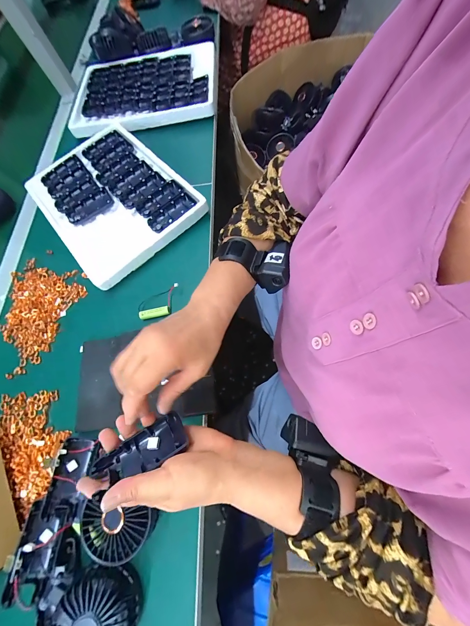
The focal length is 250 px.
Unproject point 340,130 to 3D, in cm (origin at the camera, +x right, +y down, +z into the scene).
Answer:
(9.1, -15.7, 21.5)

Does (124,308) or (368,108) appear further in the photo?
(124,308)

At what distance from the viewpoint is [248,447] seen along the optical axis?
25.7 centimetres

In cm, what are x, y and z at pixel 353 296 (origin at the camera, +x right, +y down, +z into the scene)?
(10.1, -1.4, 21.2)

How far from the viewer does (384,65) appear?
6.80 inches

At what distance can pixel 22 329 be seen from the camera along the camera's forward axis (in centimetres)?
43.6

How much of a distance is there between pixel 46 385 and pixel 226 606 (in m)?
0.50

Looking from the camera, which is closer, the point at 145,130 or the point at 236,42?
the point at 145,130

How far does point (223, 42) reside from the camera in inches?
31.30

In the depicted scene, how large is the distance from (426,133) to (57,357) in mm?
526

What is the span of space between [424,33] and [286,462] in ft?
1.14

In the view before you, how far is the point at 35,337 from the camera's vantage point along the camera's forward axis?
42.8cm

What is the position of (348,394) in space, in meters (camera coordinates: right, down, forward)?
(0.096, 0.069, 0.211)

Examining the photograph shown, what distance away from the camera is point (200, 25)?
61.4cm

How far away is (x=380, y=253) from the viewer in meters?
0.19

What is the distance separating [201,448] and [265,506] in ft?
0.24

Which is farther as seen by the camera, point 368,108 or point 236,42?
point 236,42

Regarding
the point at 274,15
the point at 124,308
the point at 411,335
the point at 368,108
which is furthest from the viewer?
the point at 274,15

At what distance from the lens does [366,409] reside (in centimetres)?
19.4

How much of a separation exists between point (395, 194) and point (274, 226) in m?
0.16

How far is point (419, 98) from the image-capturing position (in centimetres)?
16.0

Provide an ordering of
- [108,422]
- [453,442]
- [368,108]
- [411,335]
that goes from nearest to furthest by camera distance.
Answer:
[453,442] < [411,335] < [368,108] < [108,422]

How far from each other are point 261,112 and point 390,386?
2.872 ft
